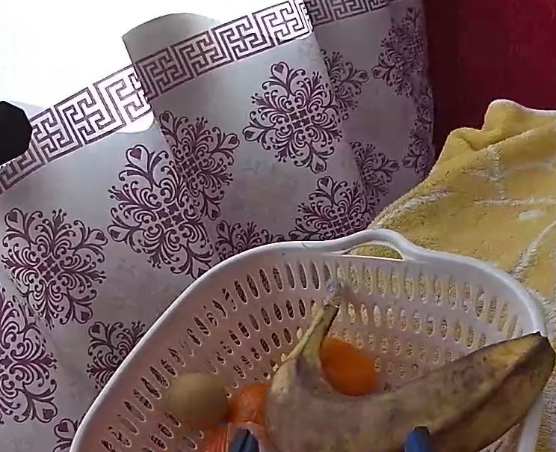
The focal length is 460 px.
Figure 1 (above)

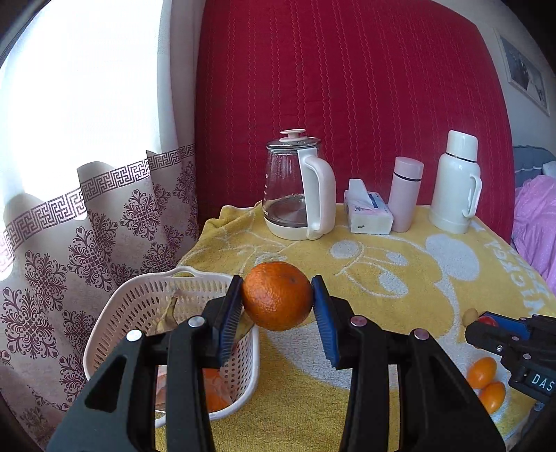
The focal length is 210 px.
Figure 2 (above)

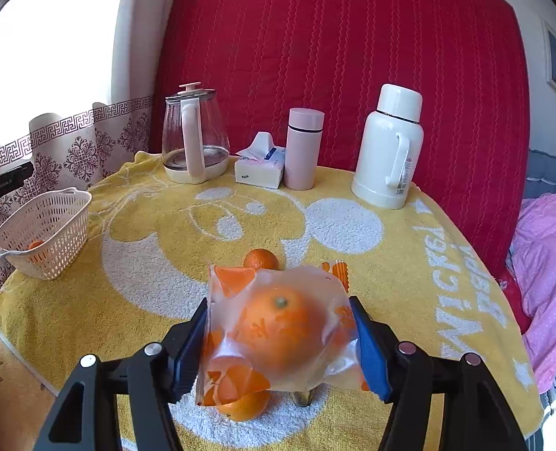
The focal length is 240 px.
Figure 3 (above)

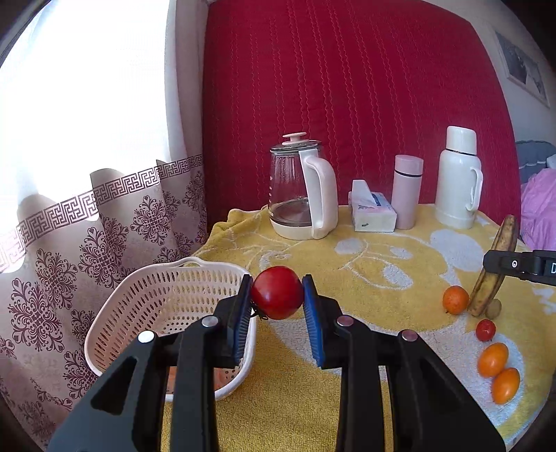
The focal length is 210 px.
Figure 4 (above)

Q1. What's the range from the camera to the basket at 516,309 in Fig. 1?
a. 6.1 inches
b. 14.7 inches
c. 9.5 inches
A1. a

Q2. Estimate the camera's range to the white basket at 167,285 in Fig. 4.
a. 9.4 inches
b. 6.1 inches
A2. a

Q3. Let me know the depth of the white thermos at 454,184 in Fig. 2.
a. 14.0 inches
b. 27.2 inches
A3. a

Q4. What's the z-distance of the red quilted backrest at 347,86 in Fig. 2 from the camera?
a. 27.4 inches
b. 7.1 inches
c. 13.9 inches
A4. a

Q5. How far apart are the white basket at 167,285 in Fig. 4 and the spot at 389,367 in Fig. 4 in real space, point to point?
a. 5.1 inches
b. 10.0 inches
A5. b

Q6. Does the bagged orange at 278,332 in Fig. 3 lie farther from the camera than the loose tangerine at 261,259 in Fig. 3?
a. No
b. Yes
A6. a

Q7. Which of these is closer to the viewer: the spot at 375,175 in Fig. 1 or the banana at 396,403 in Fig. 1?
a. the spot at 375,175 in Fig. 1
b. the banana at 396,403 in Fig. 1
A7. b

